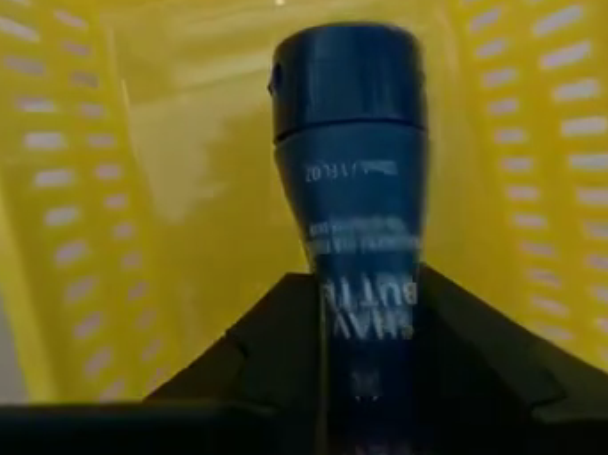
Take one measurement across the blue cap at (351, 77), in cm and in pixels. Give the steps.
Real size ≈ 2.4 cm
Endpoints: (268, 85), (419, 72)
Apparent size = √((419 - 268)² + (85 - 72)²) = 152 px
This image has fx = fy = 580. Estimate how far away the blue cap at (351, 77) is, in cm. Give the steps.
Distance = focal length · real size / apparent size = 580 · 2.4 / 152 = 9.2 cm
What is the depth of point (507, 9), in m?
0.135
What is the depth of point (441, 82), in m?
0.151
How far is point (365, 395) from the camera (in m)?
0.080
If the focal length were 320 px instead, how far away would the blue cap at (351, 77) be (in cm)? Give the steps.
Distance = focal length · real size / apparent size = 320 · 2.4 / 152 = 5.1 cm
